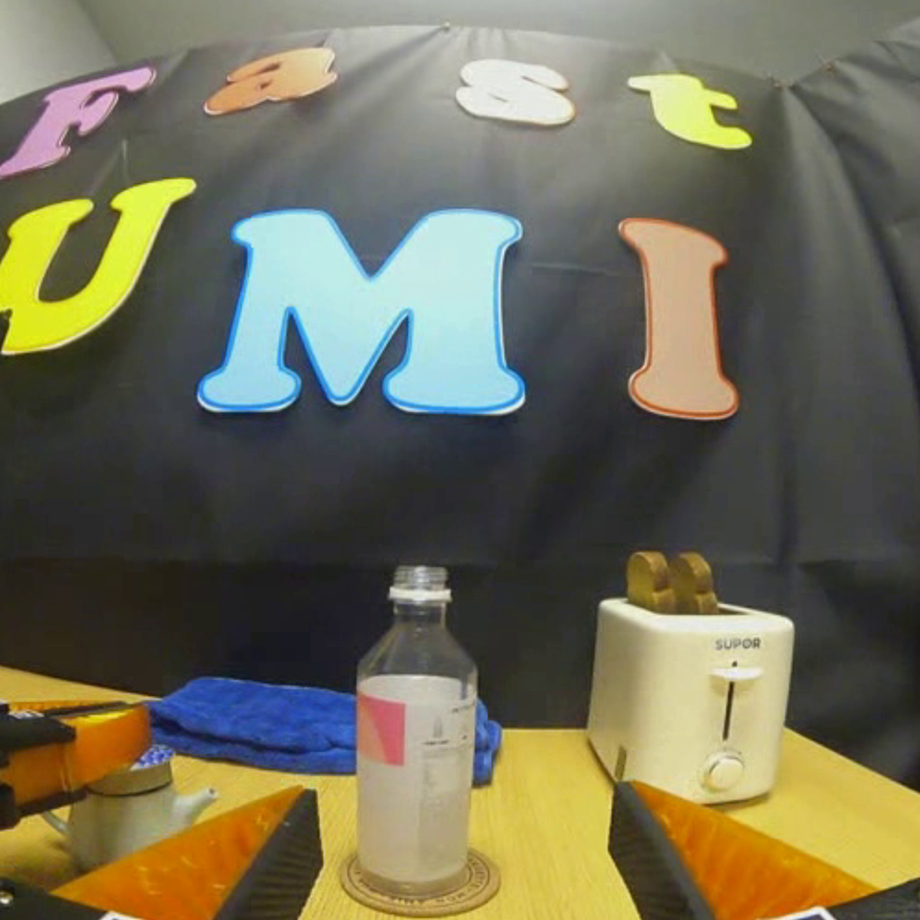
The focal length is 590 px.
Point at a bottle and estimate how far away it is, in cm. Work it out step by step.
Location: (412, 669)
Endpoints: (357, 730), (473, 730)
Size in pixels = 473 - 357 = 116 px
Physical size ~ 5.3 cm
Depth = focal length * physical size / size in pixels = 590 * 5.3 / 116 = 27.0 cm
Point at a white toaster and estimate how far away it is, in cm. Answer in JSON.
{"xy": [684, 669], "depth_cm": 35.7}
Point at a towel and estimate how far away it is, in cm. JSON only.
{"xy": [257, 725], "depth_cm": 45.5}
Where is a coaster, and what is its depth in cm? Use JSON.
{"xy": [479, 882], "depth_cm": 26.6}
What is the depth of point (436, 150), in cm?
60.8
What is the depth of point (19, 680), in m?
0.54
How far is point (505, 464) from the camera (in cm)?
58.4
